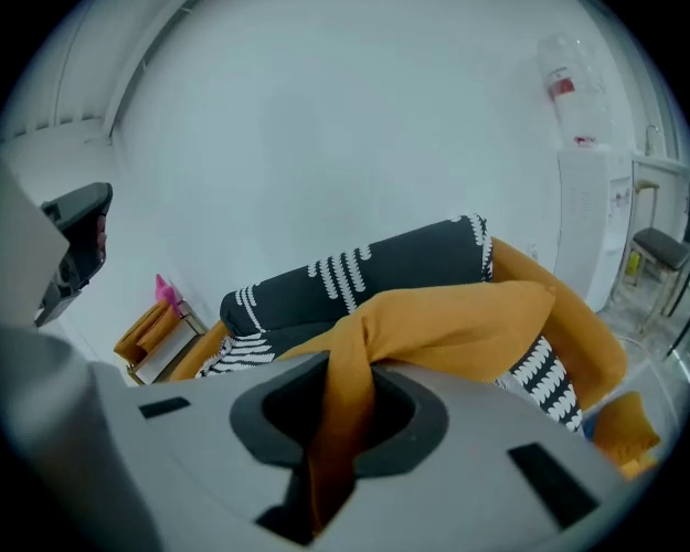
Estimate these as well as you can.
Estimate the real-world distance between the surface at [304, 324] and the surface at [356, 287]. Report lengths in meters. They're about 0.36 meters apart.
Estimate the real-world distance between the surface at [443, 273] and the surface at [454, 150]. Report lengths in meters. They're about 0.47 meters apart.
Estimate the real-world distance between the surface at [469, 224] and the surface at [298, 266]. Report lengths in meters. They're about 0.78 meters apart.
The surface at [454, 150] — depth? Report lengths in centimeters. Looks like 46 centimeters.
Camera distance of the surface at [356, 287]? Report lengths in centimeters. I'd estimate 71 centimeters.
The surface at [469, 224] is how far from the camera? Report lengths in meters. About 0.53 meters from the camera.
